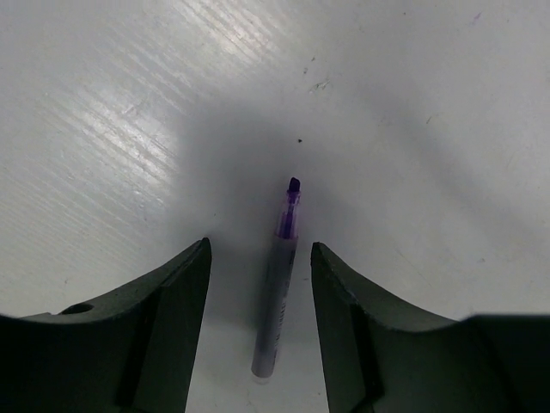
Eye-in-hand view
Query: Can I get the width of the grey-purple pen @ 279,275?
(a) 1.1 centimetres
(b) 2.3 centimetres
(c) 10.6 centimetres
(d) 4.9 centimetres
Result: a
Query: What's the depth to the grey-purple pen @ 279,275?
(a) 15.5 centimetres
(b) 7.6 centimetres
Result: a
